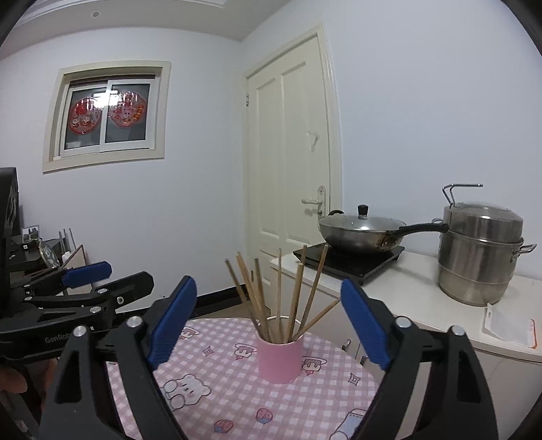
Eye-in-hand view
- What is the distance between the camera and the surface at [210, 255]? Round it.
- It's roughly 1.75m from the lens.
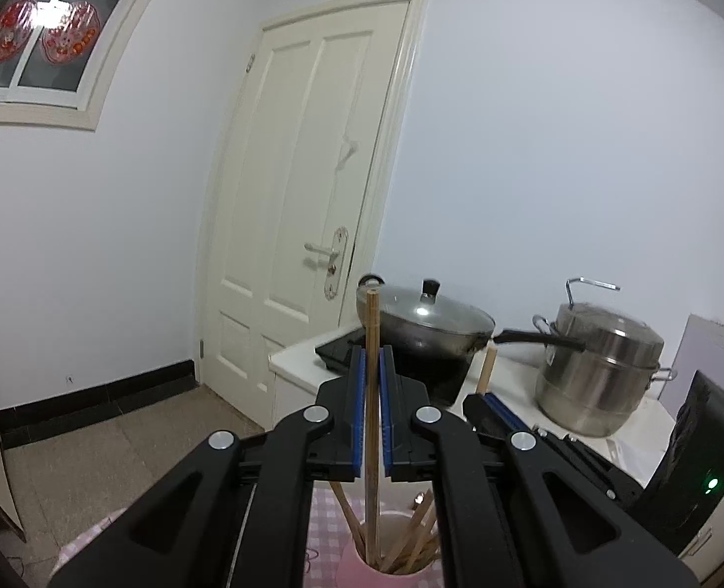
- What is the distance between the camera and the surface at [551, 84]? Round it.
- It's roughly 0.64m from the lens.
